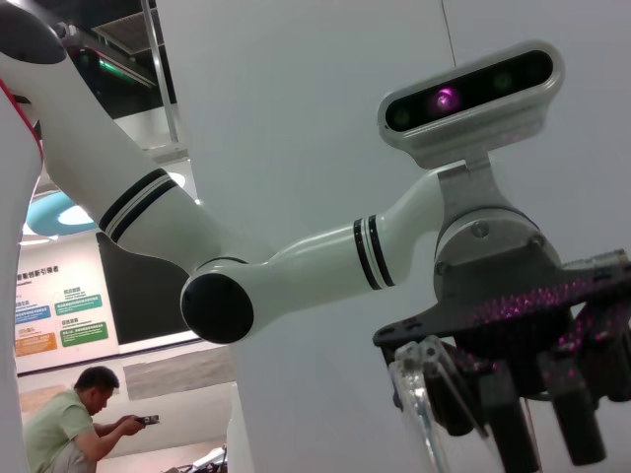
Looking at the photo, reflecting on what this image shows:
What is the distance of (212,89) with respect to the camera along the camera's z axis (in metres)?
0.857

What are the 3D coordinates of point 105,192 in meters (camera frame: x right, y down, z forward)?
(-0.170, -0.036, 0.470)

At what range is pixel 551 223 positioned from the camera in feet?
2.534

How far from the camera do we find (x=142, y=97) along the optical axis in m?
4.609

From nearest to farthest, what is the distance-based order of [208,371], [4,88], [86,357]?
[4,88] → [208,371] → [86,357]

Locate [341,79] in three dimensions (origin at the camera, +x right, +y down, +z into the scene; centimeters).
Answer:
(2.7, -21.9, 81.9)

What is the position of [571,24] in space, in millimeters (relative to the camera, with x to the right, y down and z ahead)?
(314, -271, 761)

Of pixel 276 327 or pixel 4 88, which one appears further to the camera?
pixel 276 327

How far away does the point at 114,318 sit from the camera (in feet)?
17.645

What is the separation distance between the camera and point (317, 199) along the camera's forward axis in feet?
2.708

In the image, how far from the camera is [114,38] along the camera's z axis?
4279mm

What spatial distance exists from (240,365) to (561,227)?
1.548ft

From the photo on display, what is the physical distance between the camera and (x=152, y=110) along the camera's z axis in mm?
4589

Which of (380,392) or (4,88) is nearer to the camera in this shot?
(4,88)

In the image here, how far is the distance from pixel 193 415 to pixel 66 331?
7.106 feet

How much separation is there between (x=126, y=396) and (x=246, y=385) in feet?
13.080

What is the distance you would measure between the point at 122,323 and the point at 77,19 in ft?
8.446

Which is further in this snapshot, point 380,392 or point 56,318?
point 56,318

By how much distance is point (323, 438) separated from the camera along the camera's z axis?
0.833 m

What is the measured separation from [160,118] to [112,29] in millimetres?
700

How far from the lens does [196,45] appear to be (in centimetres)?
86.4

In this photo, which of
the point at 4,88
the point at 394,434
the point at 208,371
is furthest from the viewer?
the point at 208,371

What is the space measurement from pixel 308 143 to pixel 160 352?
4.196m
